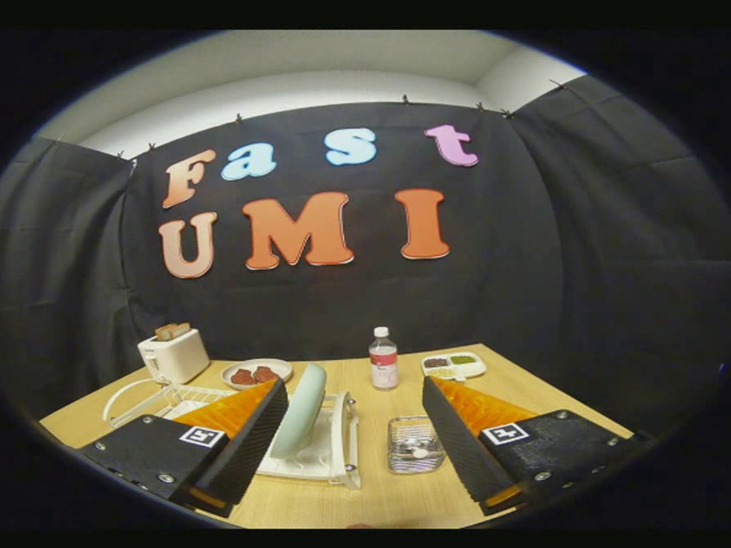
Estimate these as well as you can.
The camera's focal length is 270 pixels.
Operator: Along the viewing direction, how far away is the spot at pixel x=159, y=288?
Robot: 32.5 inches
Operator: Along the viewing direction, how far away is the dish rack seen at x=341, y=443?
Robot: 9.0 inches
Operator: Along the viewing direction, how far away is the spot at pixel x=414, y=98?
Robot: 31.5 inches
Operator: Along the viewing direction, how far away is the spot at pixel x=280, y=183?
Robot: 31.1 inches
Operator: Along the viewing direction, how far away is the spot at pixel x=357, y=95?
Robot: 32.9 inches
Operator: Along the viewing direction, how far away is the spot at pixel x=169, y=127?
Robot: 34.2 inches
